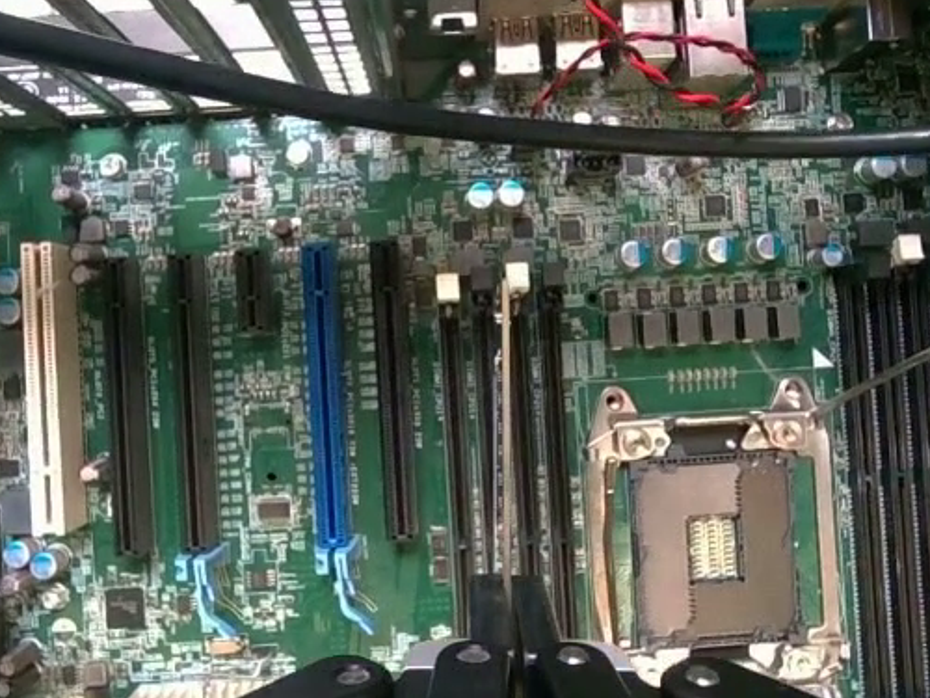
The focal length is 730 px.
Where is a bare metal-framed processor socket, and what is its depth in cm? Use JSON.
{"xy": [713, 540], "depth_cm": 22.6}
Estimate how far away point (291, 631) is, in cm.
22.4
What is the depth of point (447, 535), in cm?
22.5
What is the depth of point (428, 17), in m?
0.208
